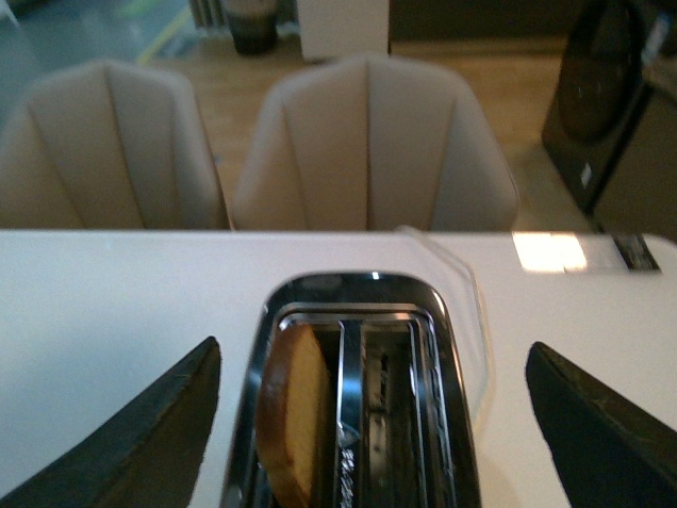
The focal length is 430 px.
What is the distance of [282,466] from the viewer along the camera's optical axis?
0.235 metres

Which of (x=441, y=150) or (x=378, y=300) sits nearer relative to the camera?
(x=378, y=300)

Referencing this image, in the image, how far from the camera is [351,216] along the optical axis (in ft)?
2.770

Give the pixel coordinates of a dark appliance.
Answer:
(626, 107)

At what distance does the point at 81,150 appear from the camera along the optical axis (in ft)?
2.791

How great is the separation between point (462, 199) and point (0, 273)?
0.778 m

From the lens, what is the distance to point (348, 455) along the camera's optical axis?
10.28 inches

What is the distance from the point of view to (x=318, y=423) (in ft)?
0.936

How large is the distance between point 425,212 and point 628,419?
30.34 inches

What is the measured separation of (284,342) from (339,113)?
57.1cm

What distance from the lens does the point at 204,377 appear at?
87 millimetres

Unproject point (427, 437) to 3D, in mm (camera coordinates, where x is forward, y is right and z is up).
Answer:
(270, 57, -118)

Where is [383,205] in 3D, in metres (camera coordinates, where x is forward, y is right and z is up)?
(0.835, 0.089, 0.096)

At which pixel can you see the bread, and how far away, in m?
(291,408), 0.249 m

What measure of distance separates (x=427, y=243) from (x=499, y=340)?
0.624 ft

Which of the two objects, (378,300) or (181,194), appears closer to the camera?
(378,300)

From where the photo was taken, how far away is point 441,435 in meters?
0.270

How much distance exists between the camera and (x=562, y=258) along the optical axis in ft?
2.052

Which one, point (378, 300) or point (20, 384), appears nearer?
point (378, 300)
